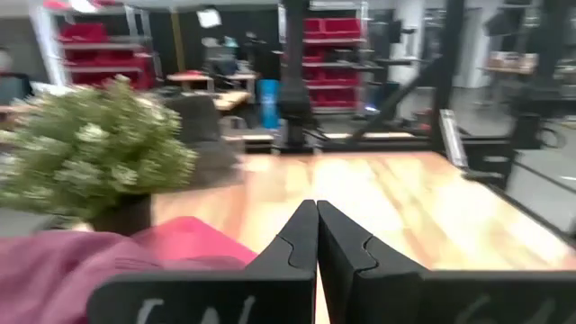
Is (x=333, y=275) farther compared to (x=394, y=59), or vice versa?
(x=394, y=59)

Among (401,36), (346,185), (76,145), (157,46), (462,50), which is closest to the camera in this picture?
(76,145)

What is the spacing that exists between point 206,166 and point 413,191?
0.40 metres

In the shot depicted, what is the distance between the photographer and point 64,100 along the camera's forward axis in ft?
1.00

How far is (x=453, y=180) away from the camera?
58.6cm

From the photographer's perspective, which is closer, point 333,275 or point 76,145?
point 333,275

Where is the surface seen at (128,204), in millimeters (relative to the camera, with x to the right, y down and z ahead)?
(-196, 48, 350)

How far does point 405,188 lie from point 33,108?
0.56m

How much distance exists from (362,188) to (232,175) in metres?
0.26

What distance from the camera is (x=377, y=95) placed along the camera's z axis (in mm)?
4830

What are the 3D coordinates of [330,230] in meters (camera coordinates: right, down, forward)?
(0.011, 0.018, 0.080)

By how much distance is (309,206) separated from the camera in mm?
100

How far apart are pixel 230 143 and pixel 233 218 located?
170mm

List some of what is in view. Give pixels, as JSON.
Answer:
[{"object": "hat", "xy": [54, 269]}]

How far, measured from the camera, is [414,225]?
439 millimetres

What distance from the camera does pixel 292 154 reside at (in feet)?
2.48

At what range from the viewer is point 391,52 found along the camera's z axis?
4.61 metres

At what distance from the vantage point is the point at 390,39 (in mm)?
4562
